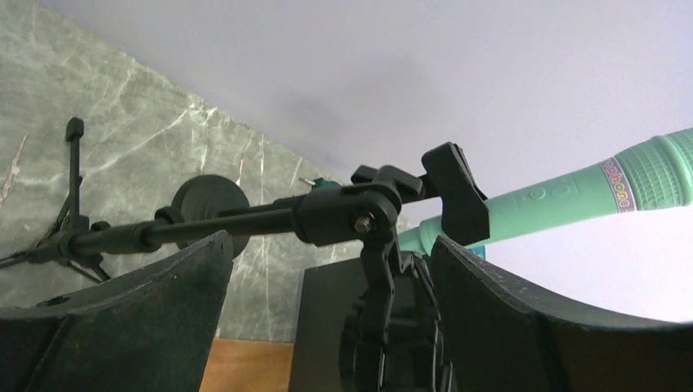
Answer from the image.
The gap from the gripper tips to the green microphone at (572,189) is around 17.6 centimeters.
